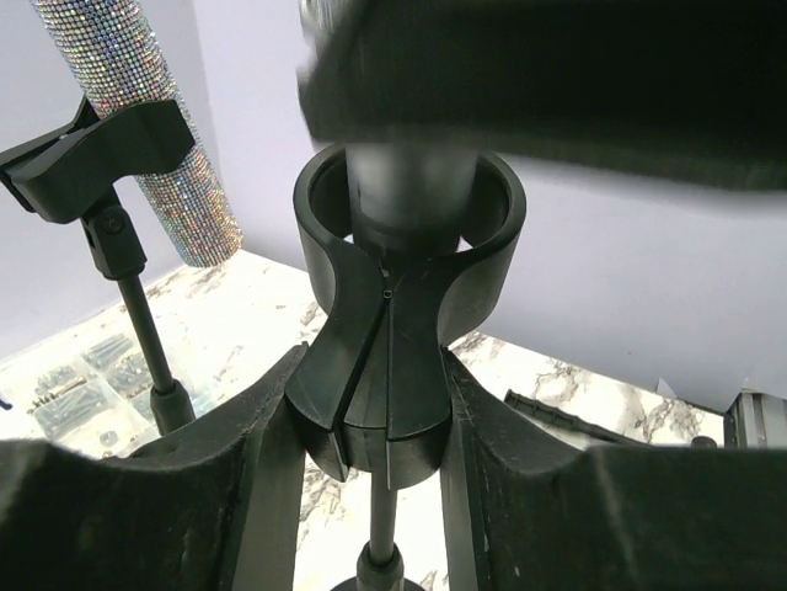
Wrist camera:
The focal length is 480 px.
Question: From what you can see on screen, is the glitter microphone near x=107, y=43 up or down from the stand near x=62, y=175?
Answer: up

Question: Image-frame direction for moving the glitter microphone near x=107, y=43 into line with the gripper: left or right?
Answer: right

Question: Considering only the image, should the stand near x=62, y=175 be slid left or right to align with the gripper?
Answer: right

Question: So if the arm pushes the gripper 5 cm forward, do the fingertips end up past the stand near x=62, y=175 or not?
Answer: No

